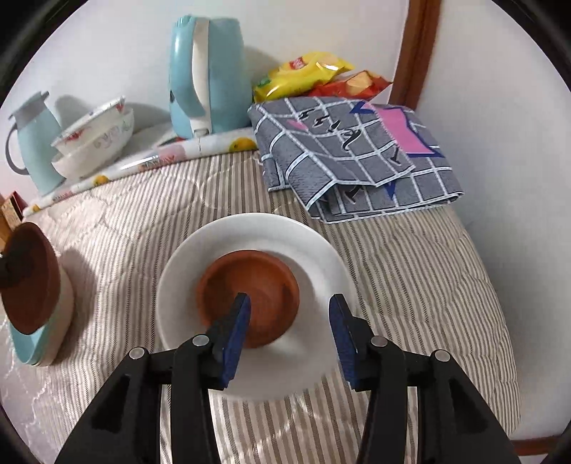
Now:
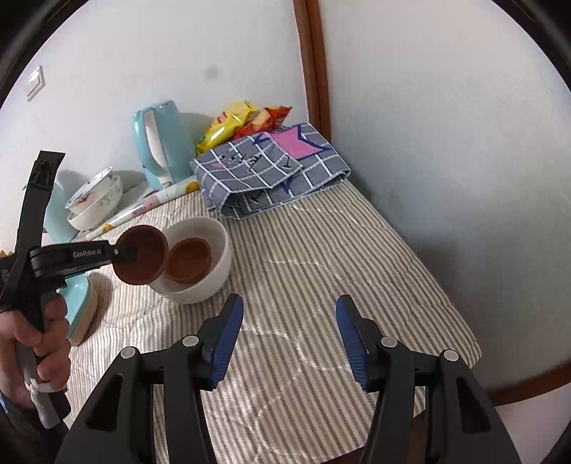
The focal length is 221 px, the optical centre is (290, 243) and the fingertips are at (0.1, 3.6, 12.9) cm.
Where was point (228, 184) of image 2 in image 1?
[327, 164]
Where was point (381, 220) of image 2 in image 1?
[485, 271]
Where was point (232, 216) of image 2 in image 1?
[318, 217]
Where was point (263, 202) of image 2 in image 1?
[362, 204]
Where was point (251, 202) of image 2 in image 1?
[346, 200]
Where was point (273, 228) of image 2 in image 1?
[376, 250]
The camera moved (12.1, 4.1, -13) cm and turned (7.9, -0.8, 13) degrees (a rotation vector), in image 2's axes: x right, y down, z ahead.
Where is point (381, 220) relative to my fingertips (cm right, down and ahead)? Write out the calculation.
Match in image 1: (485, 271)
Lens distortion: too large to triangulate
Estimated depth ≈ 33.2 cm
Right of the camera ≈ 14.7 cm
Down from the camera ≈ -3.8 cm
From the fingertips = (right, down, depth) - fingertips = (14.7, -3.8, 33.2) - (0.1, 3.6, 12.9) = (14.6, -7.4, 20.3) cm
Would closing now pinch that exact spot? no
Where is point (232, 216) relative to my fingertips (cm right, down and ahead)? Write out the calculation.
Match in image 1: (318, 217)
Lens distortion: small
Corrected for the turn = (318, 217) rotated by (-7.9, 0.8, -13) degrees = (318, 241)
Disparity in x = 318 - 232 = 86 px
Pixels from centre = 318 - 290 = 28 px
Depth = (focal length * move right - pixels from centre * move ahead) / disparity = (221 * 12.1 - 28 * (-13)) / 86 = (2674.1 - (-364)) / 86 = 3038.1 / 86 = 35.3 cm
Right of the camera ≈ -9.6 cm
Down from the camera ≈ -4.4 cm
From the fingertips = (right, down, depth) - fingertips = (-9.6, -4.4, 35.3) - (0.1, 3.6, 12.9) = (-9.7, -8.0, 22.4) cm
Would closing now pinch that exact spot? no
